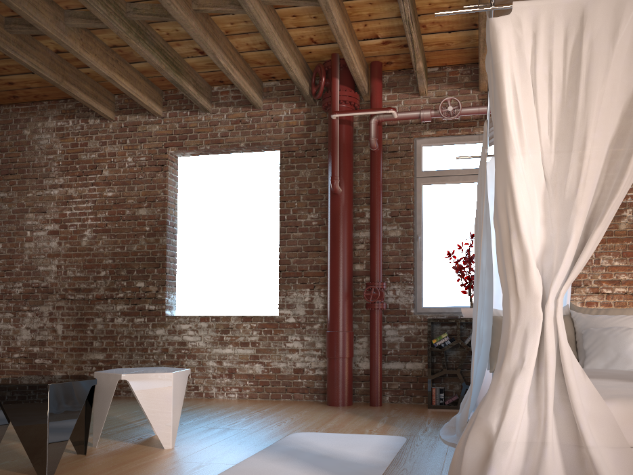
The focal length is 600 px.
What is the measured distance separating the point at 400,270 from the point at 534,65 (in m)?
3.69

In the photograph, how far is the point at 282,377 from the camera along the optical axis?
241 inches

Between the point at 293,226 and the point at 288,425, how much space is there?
7.65 ft

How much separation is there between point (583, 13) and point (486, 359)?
2367 millimetres

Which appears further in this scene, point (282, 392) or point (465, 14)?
point (282, 392)

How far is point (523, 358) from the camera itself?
2.23 m

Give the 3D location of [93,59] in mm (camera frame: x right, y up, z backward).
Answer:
(-2022, 1603, -5774)

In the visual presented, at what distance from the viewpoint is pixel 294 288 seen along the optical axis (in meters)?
6.22

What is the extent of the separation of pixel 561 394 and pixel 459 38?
4.12 meters

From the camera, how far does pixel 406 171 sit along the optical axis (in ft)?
19.9

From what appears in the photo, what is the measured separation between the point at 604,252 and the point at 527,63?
3664 mm

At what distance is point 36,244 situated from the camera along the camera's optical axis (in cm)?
712

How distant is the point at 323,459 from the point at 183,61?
4.34m

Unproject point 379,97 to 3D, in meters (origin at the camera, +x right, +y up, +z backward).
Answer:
(0.62, 1.37, -6.01)

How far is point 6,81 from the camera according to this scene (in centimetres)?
686

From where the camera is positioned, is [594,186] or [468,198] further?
[468,198]

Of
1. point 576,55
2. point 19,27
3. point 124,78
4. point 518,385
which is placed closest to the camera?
point 518,385

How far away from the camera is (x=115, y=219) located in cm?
690

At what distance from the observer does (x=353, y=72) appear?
5.71 m

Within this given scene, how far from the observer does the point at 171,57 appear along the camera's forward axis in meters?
5.96

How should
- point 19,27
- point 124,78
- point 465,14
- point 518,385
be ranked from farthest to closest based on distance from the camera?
point 124,78 > point 19,27 > point 465,14 > point 518,385

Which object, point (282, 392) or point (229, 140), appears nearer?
point (282, 392)

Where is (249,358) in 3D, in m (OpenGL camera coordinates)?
(-0.70, -1.28, -6.25)
